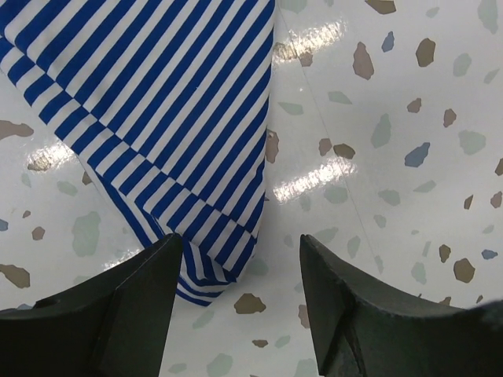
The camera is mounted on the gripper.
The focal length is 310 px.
i need the depth for the striped cloth at (152, 86)
(in m) Roughly is fine. Tell me briefly.
Answer: Somewhere near 0.16 meters.
Sideways, where's the striped cloth at (152, 86) compared to the fingertips? (in m) Roughly is fine. Tell me briefly.
Answer: About 0.05 meters left, I think.
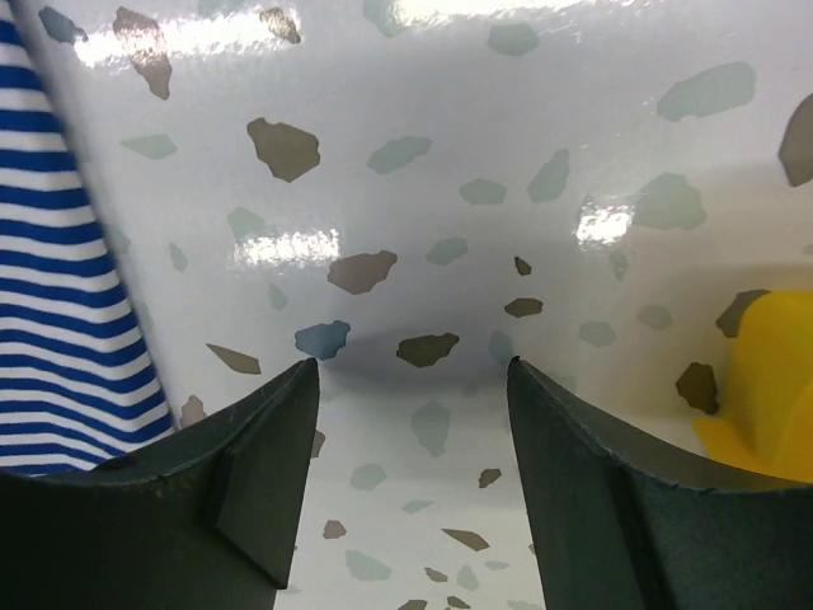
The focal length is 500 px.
i need the depth for the striped cloth at (83, 403)
(in m) Roughly is fine. Tell me briefly.
Answer: Somewhere near 0.17 meters.
Sideways, where's the striped cloth at (83, 403) compared to the fingertips? (in m) Roughly is fine. Tell me briefly.
Answer: About 0.12 meters left, I think.
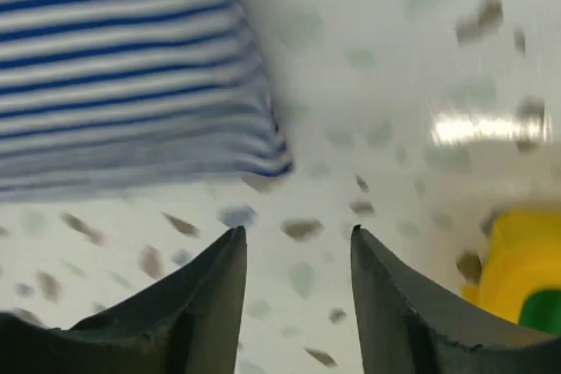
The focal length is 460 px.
i need the depth for the striped cloth at (92, 62)
(in m) Roughly is fine. Tell me briefly.
Answer: Somewhere near 0.20 meters.
Sideways, where's the striped cloth at (92, 62) compared to the fingertips? (in m) Roughly is fine. Tell me briefly.
Answer: About 0.09 meters left, I think.
